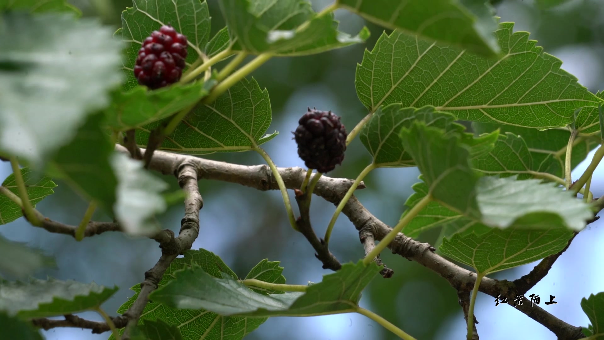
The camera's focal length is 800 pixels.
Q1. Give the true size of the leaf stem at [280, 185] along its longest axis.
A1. roughly 28 millimeters

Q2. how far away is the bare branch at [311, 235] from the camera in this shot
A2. roughly 230 millimeters

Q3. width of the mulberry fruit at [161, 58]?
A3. roughly 16 millimeters

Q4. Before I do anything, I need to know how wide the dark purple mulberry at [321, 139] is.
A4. roughly 14 millimeters

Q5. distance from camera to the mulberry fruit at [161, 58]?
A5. roughly 202 millimeters

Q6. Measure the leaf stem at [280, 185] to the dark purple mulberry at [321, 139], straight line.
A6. roughly 20 millimeters

